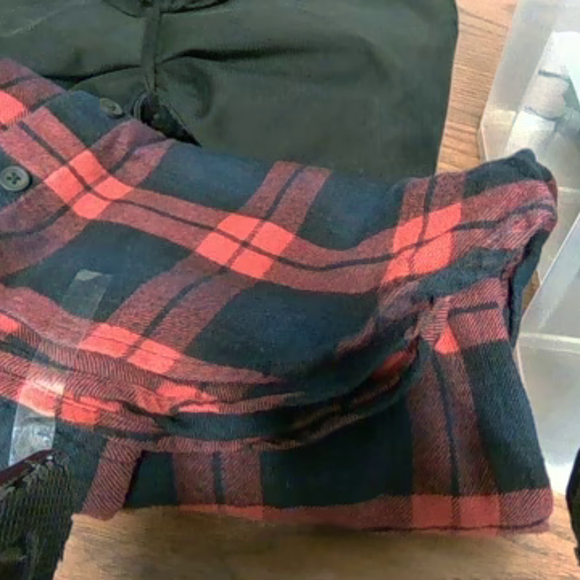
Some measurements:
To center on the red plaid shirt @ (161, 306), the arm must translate left.
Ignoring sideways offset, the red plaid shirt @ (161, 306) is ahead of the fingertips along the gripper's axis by 9 centimetres.
